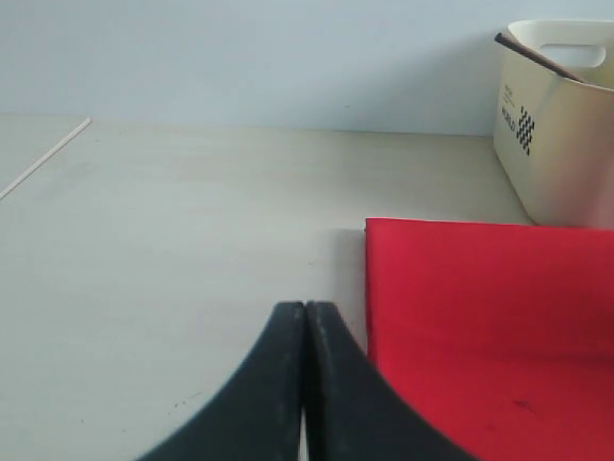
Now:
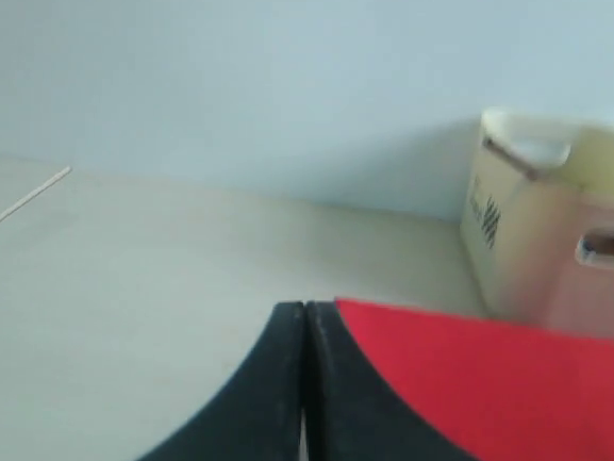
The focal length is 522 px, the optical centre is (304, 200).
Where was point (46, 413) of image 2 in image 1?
[95, 355]
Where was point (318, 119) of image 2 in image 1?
[335, 44]
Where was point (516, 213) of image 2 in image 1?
[553, 119]
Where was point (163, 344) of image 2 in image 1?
[200, 283]
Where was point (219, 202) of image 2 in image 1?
[242, 142]
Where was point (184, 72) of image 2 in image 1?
[191, 9]
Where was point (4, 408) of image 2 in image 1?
[55, 354]
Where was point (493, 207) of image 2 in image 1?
[526, 115]
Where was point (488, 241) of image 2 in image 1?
[524, 149]
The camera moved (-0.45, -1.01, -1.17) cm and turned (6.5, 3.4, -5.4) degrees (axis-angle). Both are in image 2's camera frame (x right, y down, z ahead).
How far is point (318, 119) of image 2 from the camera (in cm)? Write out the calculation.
In image 1: (335, 44)
Lens distortion: small
Corrected for the turn = (335, 44) rotated by (-6.5, -3.4, 5.4) degrees = (315, 109)
Shift in y = 109 - 119 = -10 px
Pixels from centre = 109 - 200 = -91 px
Depth = (focal length * move down - pixels from centre * move ahead) / shift = (522 * (-1.01) - (-91) * (-1.17)) / (-10) = (-527.22 - 106.47) / (-10) = -633.69 / (-10) = 63.4 cm
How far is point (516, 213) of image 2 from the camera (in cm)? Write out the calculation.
In image 1: (553, 119)
Lens distortion: small
Corrected for the turn = (553, 119) rotated by (-6.5, -3.4, 5.4) degrees = (518, 202)
Shift in y = 202 - 213 = -11 px
Pixels from centre = 202 - 200 = 2 px
Depth = (focal length * move down - pixels from centre * move ahead) / shift = (522 * (-1.01) - 2 * (-1.17)) / (-11) = (-527.22 - (-2.34)) / (-11) = -524.88 / (-11) = 47.7 cm
